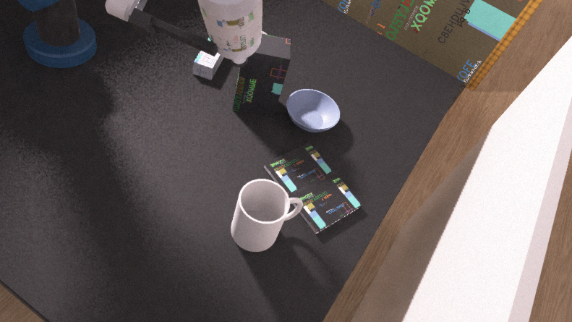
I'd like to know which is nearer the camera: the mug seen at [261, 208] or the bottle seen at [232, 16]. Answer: Between the mug seen at [261, 208] and the bottle seen at [232, 16], the one that comes first in depth is the bottle.
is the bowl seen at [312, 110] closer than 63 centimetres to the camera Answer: no
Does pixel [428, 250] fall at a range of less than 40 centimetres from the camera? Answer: no
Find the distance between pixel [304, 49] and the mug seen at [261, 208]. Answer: The distance of pixel [304, 49] from the mug seen at [261, 208] is about 50 centimetres.
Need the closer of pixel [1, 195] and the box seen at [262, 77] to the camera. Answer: In the comparison between pixel [1, 195] and the box seen at [262, 77], the closer to the camera is pixel [1, 195].
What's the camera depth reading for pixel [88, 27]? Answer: The z-distance from the camera to pixel [88, 27] is 95 centimetres.
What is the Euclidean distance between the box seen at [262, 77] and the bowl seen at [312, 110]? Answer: Going straight from the box seen at [262, 77] to the bowl seen at [312, 110] covers 17 centimetres.
